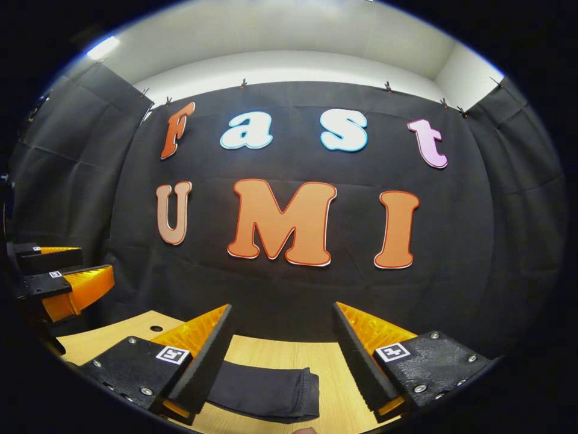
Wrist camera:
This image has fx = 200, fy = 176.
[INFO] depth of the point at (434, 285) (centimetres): 55.0
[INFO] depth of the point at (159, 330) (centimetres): 47.8
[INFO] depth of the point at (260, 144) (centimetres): 67.6
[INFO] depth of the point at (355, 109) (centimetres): 65.6
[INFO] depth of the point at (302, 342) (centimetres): 58.4
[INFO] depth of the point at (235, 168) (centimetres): 67.3
